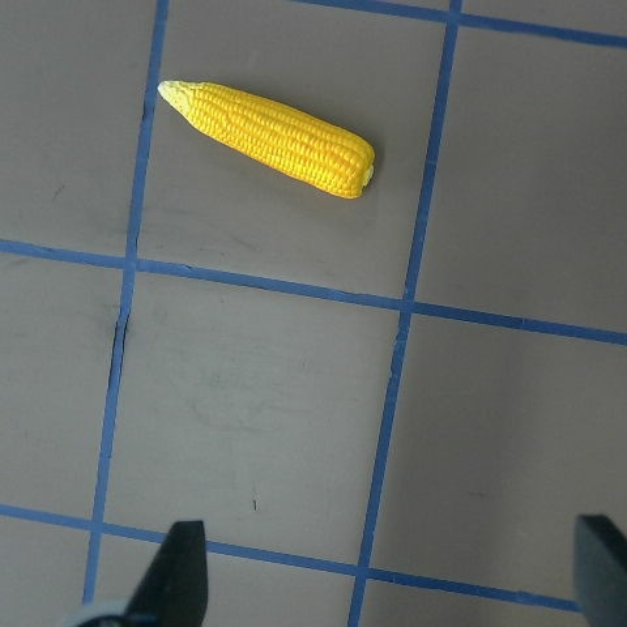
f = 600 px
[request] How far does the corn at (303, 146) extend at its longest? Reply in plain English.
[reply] The longest side of the corn at (303, 146) is approximately 18.4 cm.
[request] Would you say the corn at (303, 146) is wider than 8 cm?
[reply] No
